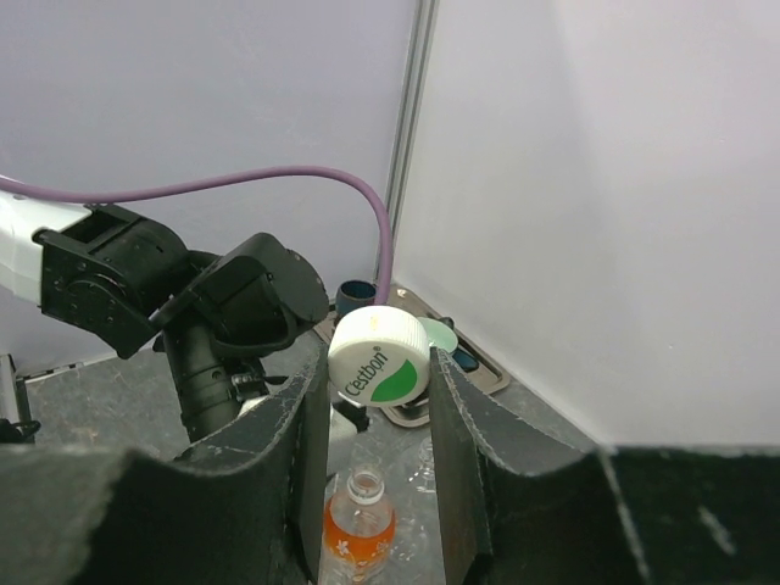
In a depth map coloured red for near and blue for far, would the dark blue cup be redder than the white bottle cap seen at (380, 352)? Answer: no
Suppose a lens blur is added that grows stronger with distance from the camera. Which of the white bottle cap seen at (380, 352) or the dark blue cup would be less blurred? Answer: the white bottle cap
